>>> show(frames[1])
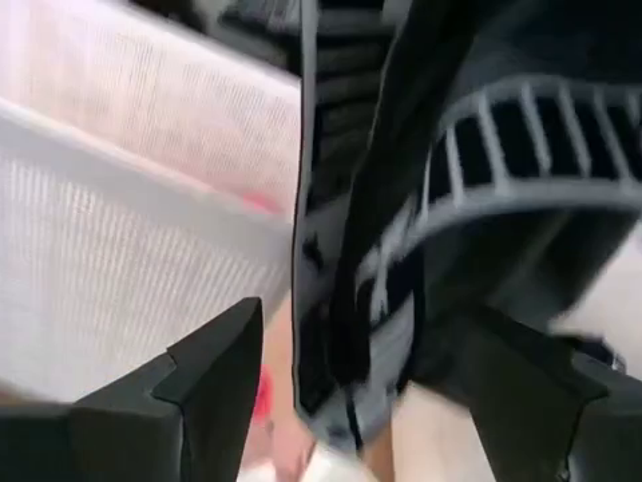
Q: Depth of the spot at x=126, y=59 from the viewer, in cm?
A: Depth: 43.8cm.
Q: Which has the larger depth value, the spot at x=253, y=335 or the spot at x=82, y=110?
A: My answer is the spot at x=82, y=110.
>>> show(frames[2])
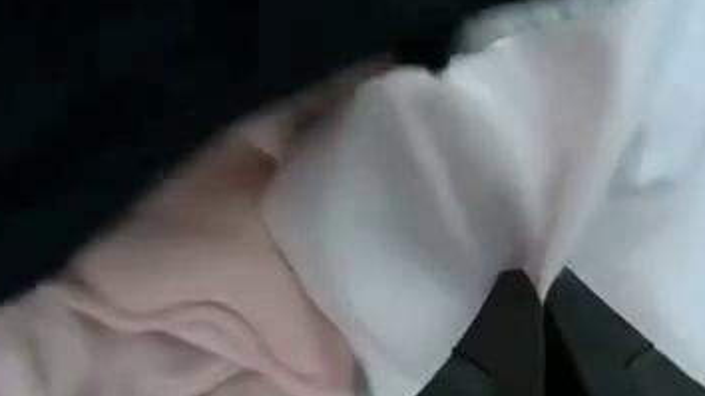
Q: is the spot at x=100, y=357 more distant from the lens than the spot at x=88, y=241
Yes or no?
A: yes
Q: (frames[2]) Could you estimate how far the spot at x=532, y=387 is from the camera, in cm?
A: The camera is 6.6cm from the spot at x=532, y=387.
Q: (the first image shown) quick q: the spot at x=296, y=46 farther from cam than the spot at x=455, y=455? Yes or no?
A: yes
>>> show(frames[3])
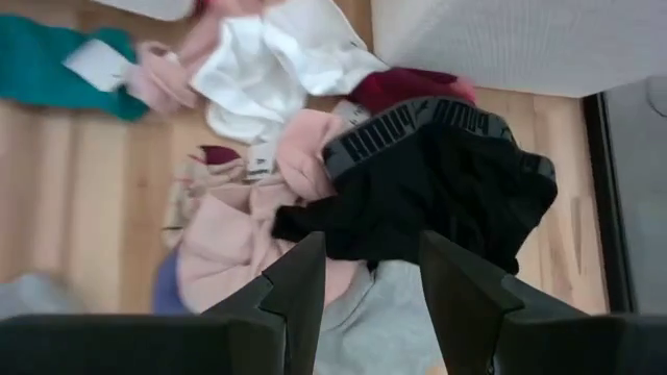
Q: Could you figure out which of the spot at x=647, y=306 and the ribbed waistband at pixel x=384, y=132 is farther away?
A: My answer is the spot at x=647, y=306.
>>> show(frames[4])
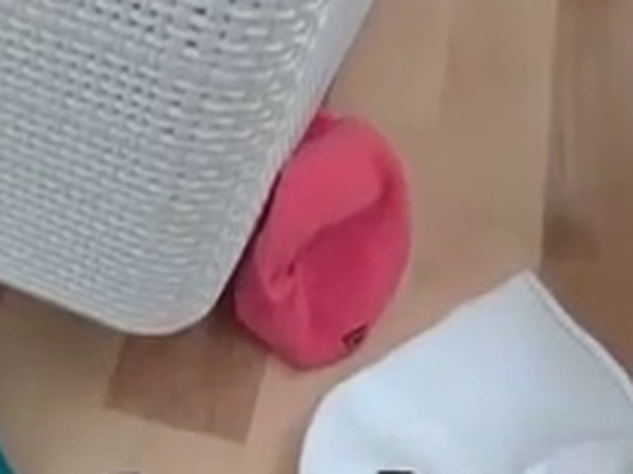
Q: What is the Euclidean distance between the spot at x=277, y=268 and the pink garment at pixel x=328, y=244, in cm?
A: Looks like 2.2cm.
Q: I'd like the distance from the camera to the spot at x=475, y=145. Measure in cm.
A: Close to 40.2cm.
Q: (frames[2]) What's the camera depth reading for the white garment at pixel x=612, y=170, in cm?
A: It's 11.6cm away.
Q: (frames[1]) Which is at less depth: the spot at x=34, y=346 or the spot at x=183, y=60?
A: Pretty sure it's the spot at x=34, y=346.
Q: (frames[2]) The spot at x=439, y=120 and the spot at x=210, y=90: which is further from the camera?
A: That would be the spot at x=439, y=120.
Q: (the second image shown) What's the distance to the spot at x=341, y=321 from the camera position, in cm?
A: The camera is 13.1cm from the spot at x=341, y=321.
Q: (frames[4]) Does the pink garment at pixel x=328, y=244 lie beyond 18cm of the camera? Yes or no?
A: yes
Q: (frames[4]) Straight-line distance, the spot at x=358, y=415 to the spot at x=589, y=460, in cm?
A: ~7.1cm
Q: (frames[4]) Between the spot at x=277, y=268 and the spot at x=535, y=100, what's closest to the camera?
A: Should be the spot at x=277, y=268.
